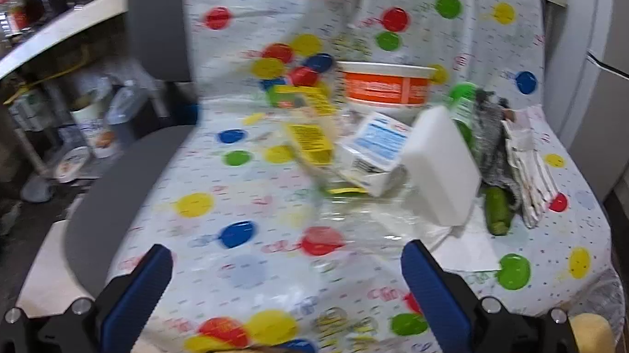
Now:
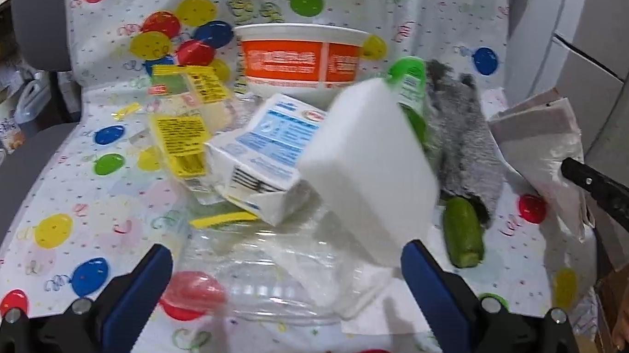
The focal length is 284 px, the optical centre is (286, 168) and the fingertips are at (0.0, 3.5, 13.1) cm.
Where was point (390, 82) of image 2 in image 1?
[451, 104]
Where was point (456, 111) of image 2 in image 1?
[493, 125]
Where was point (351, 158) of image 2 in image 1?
[432, 152]
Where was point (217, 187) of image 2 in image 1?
[341, 171]
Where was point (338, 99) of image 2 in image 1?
[419, 117]
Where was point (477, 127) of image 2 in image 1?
[508, 137]
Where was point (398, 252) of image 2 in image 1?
[457, 215]
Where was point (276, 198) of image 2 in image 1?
[381, 178]
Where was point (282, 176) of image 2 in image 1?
[386, 164]
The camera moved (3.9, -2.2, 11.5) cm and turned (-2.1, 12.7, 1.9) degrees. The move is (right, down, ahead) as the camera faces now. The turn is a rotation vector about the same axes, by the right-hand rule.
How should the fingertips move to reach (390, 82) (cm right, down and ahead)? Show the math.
Same point in image 1: (451, 104)
Lens distortion: too large to triangulate
Depth by eye ≈ 28.1 cm
Right of the camera ≈ 11.1 cm
Down from the camera ≈ -9.2 cm
From the fingertips = (right, down, depth) − fingertips = (11.1, -9.2, 28.1) − (0.0, 3.5, 13.1) = (11.1, -12.7, 15.0) cm
Is that point where the fingertips would close? no
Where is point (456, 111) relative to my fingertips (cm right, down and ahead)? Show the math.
Same point in image 1: (493, 125)
Lens distortion: too large to triangulate
Depth by eye ≈ 19.0 cm
Right of the camera ≈ 13.2 cm
Down from the camera ≈ -4.5 cm
From the fingertips = (right, down, depth) − fingertips = (13.2, -4.5, 19.0) − (0.0, 3.5, 13.1) = (13.2, -8.0, 5.9) cm
Is that point where the fingertips would close? no
